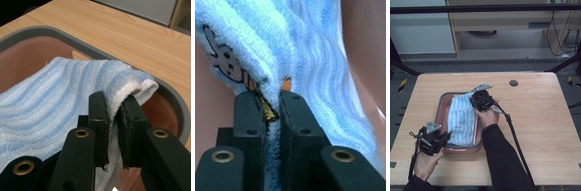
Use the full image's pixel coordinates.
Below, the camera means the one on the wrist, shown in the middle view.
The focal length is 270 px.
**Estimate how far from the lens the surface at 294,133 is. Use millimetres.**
80 millimetres.

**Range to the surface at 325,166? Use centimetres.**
7.1 centimetres.

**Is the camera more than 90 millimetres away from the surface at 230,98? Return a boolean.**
True

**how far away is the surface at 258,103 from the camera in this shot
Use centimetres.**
9.8 centimetres.

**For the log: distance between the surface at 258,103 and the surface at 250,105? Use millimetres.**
4 millimetres.

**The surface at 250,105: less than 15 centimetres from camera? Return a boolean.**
True

